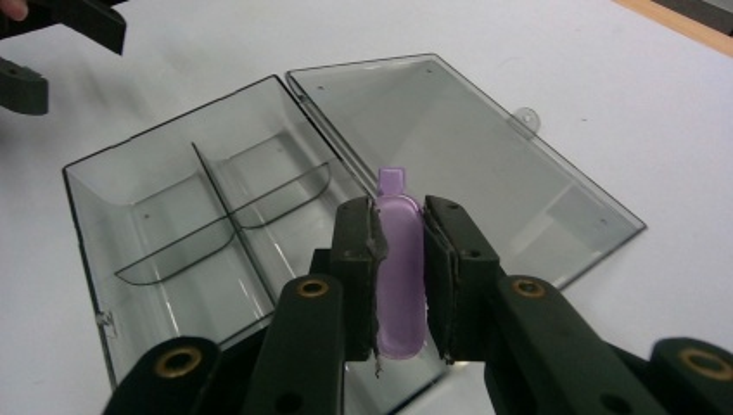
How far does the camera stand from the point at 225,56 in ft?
1.00

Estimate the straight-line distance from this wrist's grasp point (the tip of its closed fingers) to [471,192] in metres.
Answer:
0.12

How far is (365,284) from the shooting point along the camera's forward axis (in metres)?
0.07

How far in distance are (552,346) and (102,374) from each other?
0.684ft

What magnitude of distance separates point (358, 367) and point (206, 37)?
0.29m

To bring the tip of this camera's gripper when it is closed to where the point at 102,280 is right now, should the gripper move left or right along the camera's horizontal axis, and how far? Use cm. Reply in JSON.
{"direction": "left", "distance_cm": 12.4}

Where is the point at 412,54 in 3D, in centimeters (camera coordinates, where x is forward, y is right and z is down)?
(29.2, 3.6, -11.9)

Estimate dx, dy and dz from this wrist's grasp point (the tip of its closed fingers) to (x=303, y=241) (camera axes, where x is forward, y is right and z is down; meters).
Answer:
(0.097, -0.043, 0.012)

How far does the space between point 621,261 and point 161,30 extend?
15.23 inches

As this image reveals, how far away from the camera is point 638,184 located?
0.721ft

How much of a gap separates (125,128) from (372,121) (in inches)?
6.91

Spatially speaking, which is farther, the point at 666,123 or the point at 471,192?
the point at 666,123

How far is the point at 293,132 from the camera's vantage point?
25.3 cm

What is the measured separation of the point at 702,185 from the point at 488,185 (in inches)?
4.86

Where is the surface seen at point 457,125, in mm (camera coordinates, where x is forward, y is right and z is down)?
(251, 61, -54)

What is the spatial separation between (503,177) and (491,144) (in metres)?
0.03

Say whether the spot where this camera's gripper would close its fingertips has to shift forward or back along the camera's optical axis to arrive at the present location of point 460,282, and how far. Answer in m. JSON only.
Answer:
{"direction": "back", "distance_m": 0.039}

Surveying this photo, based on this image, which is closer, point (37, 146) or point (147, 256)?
point (147, 256)

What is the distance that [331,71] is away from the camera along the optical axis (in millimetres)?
286

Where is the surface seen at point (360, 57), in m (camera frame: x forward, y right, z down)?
(0.293, -0.004, -0.116)

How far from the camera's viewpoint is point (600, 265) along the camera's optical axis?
0.19m

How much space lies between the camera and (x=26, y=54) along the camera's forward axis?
31.6cm

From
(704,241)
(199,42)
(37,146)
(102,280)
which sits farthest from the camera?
(199,42)

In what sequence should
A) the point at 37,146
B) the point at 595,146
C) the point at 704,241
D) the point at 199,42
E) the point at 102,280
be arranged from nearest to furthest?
the point at 102,280 < the point at 704,241 < the point at 595,146 < the point at 37,146 < the point at 199,42

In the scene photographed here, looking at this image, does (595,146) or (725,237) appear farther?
(595,146)

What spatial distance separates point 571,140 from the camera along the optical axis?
0.24 m

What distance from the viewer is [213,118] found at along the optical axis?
21.5 cm
